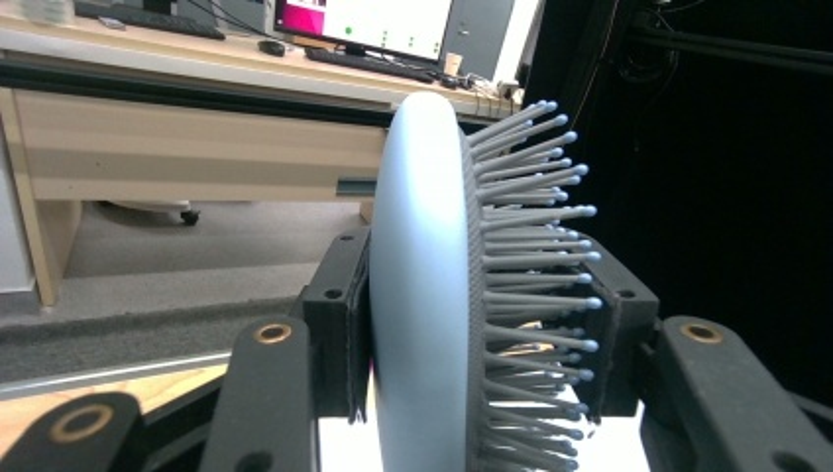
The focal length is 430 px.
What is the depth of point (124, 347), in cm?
113.5
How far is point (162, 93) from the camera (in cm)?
78.8
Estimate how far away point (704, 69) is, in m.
1.074
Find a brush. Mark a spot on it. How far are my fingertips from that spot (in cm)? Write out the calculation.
Where the fingertips would meet: pixel (453, 264), depth ≈ 11.4 cm
Brush: pixel (509, 362), depth ≈ 8.1 cm
Forward = object depth - fingertip depth = 8.1 - 11.4 = -3.3 cm
Right of the fingertips ≈ 0.8 cm
Down from the fingertips ≈ 1.7 cm
Total distance = √(forward² + right² + down²) = √((-3.3)² + 0.8² + 1.7²) = 3.8 cm
